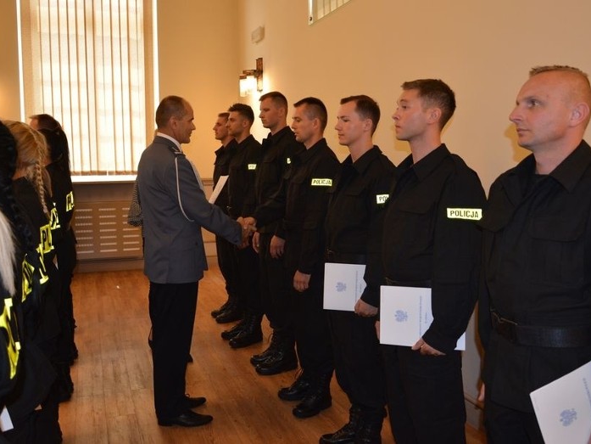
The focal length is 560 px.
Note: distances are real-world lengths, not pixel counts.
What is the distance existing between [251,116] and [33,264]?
320 cm

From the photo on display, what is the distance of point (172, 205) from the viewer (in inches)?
120

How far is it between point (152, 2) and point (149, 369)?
503 centimetres

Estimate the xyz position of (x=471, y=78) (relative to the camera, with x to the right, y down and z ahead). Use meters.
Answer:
(0.93, -0.76, 2.94)

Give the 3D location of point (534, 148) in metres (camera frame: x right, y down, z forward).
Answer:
(0.75, -0.23, 1.75)

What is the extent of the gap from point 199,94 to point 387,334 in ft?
18.9

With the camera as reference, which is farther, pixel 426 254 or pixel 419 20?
pixel 419 20

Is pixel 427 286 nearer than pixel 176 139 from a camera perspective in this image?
Yes

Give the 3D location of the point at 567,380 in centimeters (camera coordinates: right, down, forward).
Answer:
(76, 44, 156)

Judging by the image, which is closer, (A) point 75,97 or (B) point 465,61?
(B) point 465,61

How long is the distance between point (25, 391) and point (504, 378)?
1.40 metres

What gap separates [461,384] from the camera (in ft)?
7.40

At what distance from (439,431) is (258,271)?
257cm

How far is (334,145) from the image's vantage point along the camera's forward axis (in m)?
4.64

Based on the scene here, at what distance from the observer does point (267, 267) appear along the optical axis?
156 inches

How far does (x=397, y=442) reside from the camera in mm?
2477

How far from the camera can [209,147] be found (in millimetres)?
7500

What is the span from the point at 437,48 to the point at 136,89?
4918mm

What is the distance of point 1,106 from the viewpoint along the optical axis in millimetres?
6548

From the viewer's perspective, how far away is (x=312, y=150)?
355cm

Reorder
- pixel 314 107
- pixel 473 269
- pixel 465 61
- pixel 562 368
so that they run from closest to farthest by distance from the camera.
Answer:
pixel 562 368 → pixel 473 269 → pixel 465 61 → pixel 314 107

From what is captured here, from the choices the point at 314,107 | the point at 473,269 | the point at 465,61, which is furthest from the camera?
the point at 314,107

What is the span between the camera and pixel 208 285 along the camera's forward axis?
638 centimetres
